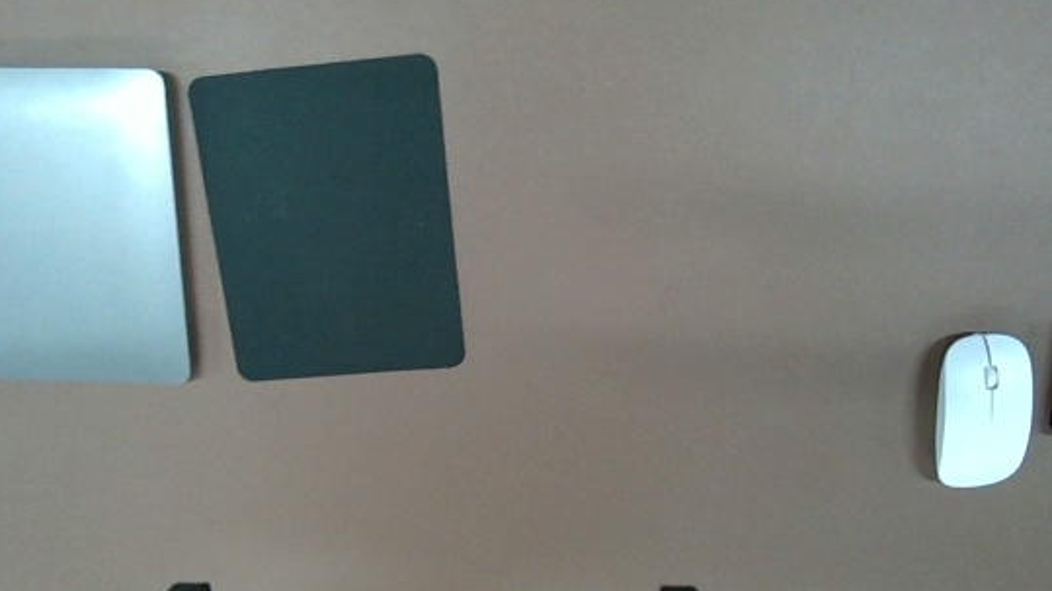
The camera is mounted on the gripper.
[request] If this photo is mirrored horizontally, which side of the silver laptop will the mouse be on, left or right?
Options: right | left
[reply] left
[request] If the screen darkens row by row starting at the top, which of the silver laptop or the mouse goes dark first?
Options: the silver laptop | the mouse
[reply] the silver laptop
[request] Ignoring the half of the frame that the silver laptop is in, which half remains to look at, right or left?
Options: left | right
[reply] right
[request] If this photo were rotated 90 degrees counterclockwise, would the mouse end up nearer the bottom or top?
Options: bottom | top
[reply] top
[request] Starting a slow downward pan at the top of the picture, which would a viewer see before the other: the mouse or the silver laptop?
Options: the mouse | the silver laptop
[reply] the silver laptop
